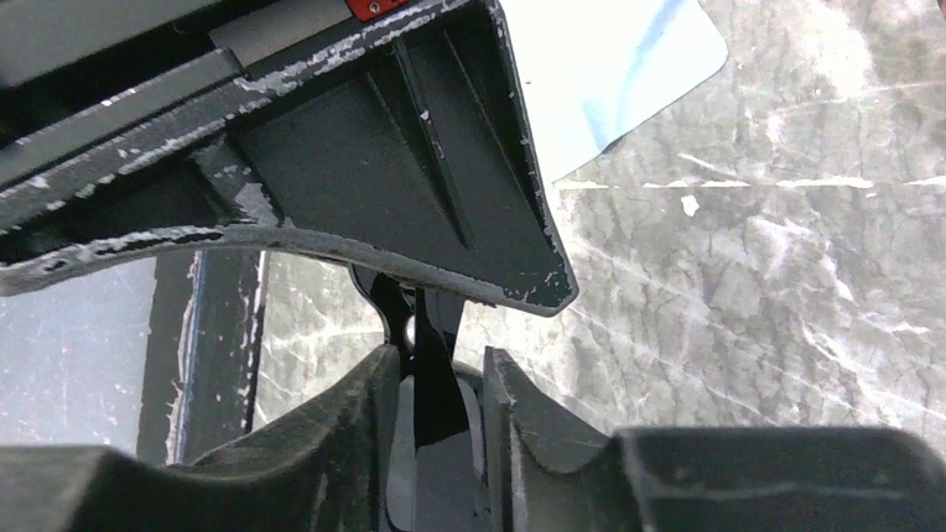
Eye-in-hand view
(1) Side offset from my fingertips to the light-blue cloth located at (614,56)? Answer in meters.
Solution: About 0.077 m to the right.
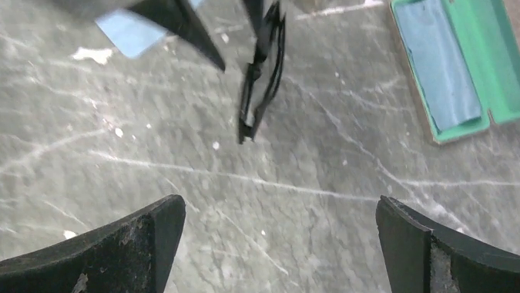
(2) Side offset from my fingertips to the light-blue cloth located at (133,33)? Answer in meters.
Solution: About 0.156 m to the left.
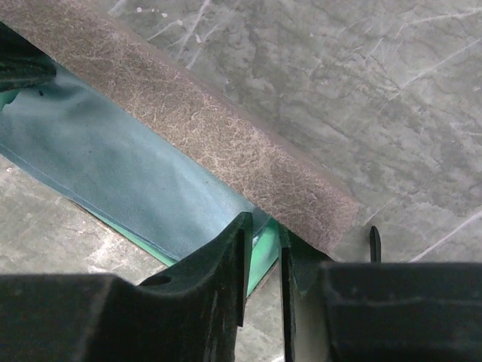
(3) Side offset from my fingertips to the light-blue cloth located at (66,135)? Answer in meters.
Solution: About 0.100 m to the left.
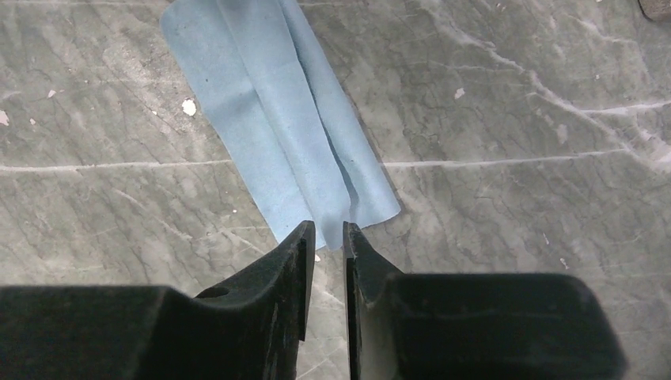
(4) Side offset from my fingertips to the light-blue cloth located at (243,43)? Answer in meters.
Solution: About 0.039 m to the left.
